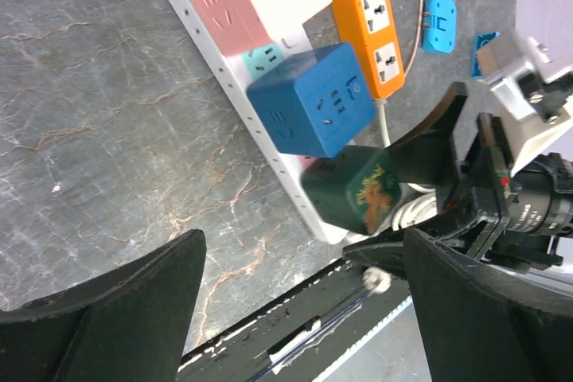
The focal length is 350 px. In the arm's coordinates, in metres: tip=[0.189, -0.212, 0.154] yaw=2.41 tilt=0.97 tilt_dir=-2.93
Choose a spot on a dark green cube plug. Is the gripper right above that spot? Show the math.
Dark green cube plug: at (349, 182)
Where the gripper would land: (178, 194)
Offset right in the picture ≈ 0.098 m
Offset up in the picture ≈ 0.009 m
Picture right, in the arm's axes = (cos(yaw), sin(yaw)) = (cos(2.41), sin(2.41)) = (-0.744, 0.668)
Picture up, in the arm's axes = (-sin(yaw), cos(yaw)) = (-0.668, -0.744)
Move = offset right × picture right + offset up × picture up = 0.098 × (-0.744, 0.668) + 0.009 × (-0.668, -0.744) = (-0.079, 0.059) m
Target = tip + move = (0.189, -0.212) + (-0.079, 0.059) = (0.110, -0.153) m
Length of the move = √((-0.079)² + 0.059²) = 0.099 m
Lined up (within 0.02 m)? 0.099 ≥ 0.02, so no
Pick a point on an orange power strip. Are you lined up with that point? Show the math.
Orange power strip: at (375, 51)
Where the gripper would land: (178, 194)
Offset right in the picture ≈ 0.187 m
Offset up in the picture ≈ 0.125 m
Picture right, in the arm's axes = (cos(yaw), sin(yaw)) = (cos(2.41), sin(2.41)) = (-0.744, 0.668)
Picture up, in the arm's axes = (-sin(yaw), cos(yaw)) = (-0.668, -0.744)
Move = offset right × picture right + offset up × picture up = 0.187 × (-0.744, 0.668) + 0.125 × (-0.668, -0.744) = (-0.223, 0.032) m
Target = tip + move = (0.189, -0.212) + (-0.223, 0.032) = (-0.034, -0.180) m
Length of the move = √((-0.223)² + 0.032²) = 0.225 m
Lined up (within 0.02 m)? 0.225 ≥ 0.02, so no
